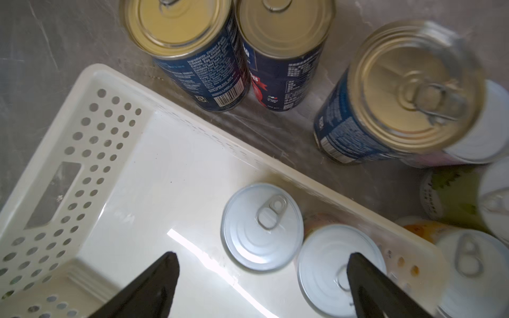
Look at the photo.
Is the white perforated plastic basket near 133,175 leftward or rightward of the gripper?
Left
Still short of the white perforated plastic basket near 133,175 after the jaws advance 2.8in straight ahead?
Yes
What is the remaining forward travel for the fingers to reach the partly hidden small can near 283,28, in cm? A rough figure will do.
10cm
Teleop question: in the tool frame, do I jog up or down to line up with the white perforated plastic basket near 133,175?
Down
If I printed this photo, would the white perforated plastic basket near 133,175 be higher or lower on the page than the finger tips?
Higher
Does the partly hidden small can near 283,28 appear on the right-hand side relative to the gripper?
Yes
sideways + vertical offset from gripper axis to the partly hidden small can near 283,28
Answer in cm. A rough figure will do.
2cm right, 11cm up
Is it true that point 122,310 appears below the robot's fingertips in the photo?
Yes
